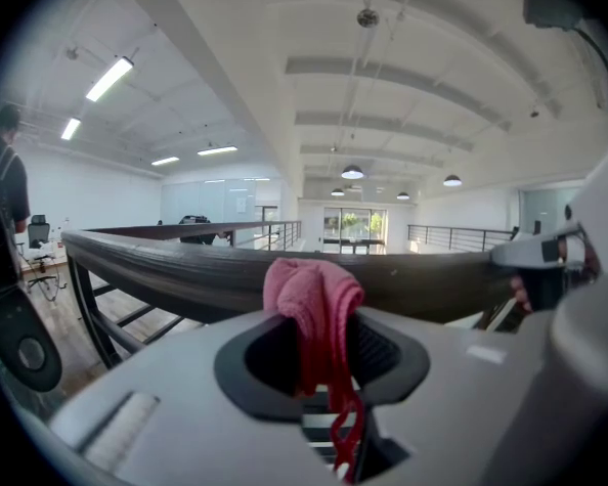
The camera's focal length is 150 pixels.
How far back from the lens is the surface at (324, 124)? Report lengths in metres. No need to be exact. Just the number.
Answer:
3.1
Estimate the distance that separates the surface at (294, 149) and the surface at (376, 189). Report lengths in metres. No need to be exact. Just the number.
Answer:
3.9
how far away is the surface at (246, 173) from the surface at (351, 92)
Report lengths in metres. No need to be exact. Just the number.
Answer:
3.7
